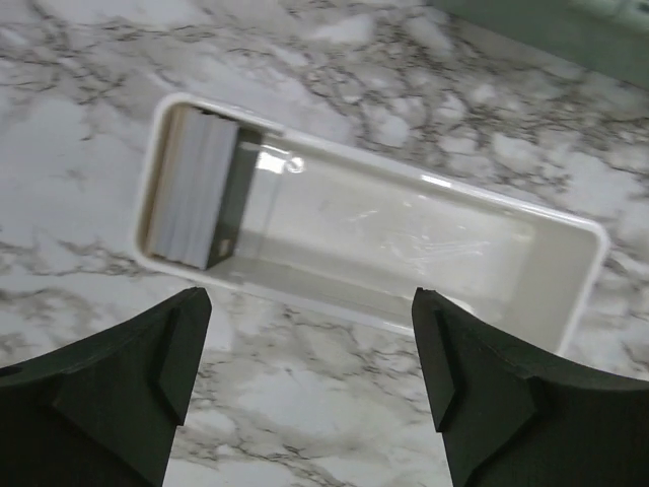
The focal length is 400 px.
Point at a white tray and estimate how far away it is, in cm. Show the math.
Pixel: (348, 228)
Edges: (341, 317), (388, 158)
Apparent size = sqrt((388 - 341)**2 + (317 - 158)**2) = 166 px
Real size ~ 12.0 cm
Distance = focal length * real size / apparent size = 400 * 12.0 / 166 = 28.9 cm
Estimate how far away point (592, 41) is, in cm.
23.7
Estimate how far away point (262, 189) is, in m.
0.27
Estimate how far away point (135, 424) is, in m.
0.09
